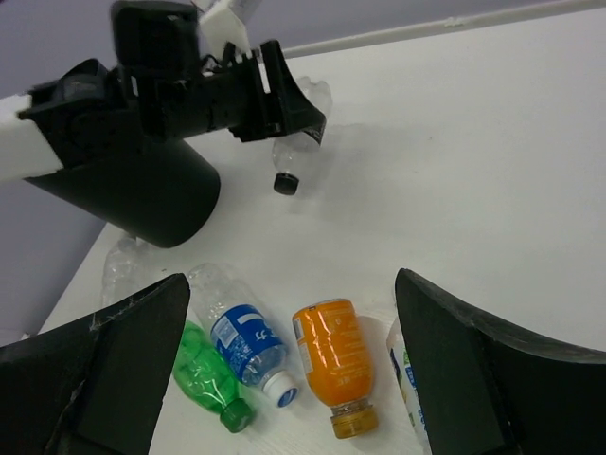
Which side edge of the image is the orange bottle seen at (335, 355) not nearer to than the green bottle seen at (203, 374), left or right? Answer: left
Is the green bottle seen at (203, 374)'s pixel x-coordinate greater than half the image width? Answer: no
